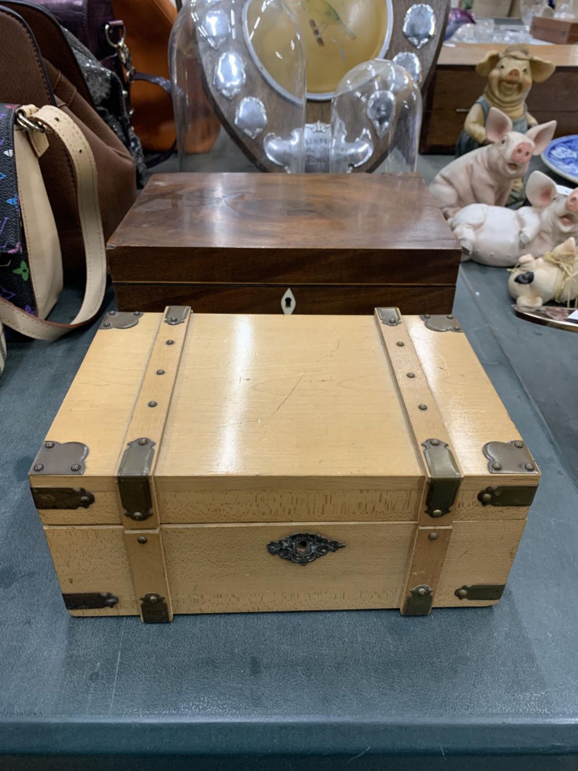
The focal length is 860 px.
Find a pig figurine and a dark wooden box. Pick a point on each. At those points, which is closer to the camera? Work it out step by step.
Pig figurine: pixel (489, 166), depth ≈ 88.3 cm
Dark wooden box: pixel (283, 244), depth ≈ 67.6 cm
Comparison: 67.6 < 88.3
Answer: dark wooden box
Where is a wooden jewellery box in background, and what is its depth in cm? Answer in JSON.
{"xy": [280, 469], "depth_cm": 51.2}
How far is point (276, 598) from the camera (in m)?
0.557
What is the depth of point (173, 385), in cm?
55.6
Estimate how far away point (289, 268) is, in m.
0.681
